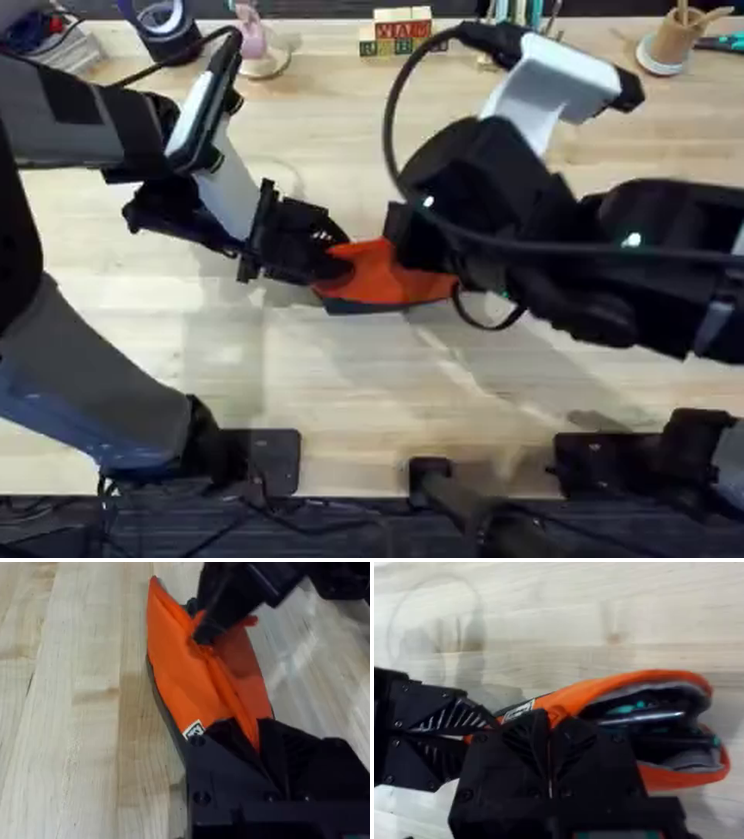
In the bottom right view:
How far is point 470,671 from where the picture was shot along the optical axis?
1.153ft

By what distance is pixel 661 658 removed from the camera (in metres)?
0.27

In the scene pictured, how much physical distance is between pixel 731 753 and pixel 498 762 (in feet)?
0.72

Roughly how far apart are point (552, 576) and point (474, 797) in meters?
0.27

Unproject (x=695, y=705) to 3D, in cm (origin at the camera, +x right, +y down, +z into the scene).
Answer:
(10.0, 0.4, 21.0)

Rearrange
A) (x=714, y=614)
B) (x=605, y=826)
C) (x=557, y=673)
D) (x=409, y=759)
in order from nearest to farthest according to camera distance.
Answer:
(x=605, y=826) < (x=409, y=759) < (x=714, y=614) < (x=557, y=673)

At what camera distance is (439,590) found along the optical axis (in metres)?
0.37

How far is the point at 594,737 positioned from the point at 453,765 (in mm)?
141

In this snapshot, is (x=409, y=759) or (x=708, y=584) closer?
(x=409, y=759)

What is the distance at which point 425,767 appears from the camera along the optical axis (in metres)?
0.22

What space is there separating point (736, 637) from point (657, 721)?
11.9cm

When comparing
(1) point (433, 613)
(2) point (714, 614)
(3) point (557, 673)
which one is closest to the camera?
(2) point (714, 614)

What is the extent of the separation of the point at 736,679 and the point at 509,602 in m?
0.25

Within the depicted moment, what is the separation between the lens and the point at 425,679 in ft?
1.24

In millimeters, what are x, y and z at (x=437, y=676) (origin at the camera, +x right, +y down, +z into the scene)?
(-162, -32, 370)

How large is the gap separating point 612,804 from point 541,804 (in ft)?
0.08

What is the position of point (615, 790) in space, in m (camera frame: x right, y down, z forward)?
(0.022, 0.036, 0.115)

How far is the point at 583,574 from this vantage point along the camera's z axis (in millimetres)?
302

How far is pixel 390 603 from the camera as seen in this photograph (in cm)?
40.6

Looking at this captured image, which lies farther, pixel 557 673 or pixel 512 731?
pixel 557 673

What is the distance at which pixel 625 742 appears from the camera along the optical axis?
14.0cm

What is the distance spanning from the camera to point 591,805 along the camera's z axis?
0.334ft

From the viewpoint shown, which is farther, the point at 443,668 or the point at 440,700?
the point at 443,668
